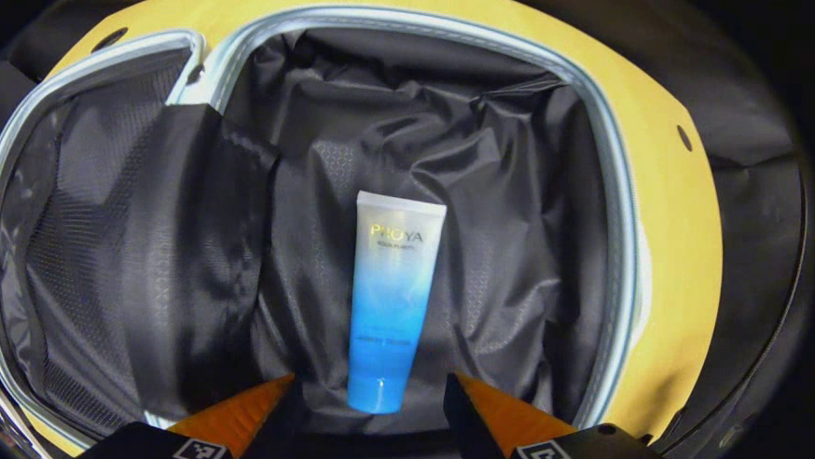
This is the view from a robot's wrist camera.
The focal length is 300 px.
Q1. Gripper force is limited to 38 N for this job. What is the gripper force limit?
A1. The gripper force limit is 38 N.

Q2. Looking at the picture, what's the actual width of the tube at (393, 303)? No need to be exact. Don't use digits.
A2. Thirty-nine millimetres

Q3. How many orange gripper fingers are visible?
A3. Two

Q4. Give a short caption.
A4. Cosmetic tube in an open bag

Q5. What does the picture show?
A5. A white and blue squeeze tube lies on the black lining of an open zippered bag, with orange gripper fingers at the bottom edge.

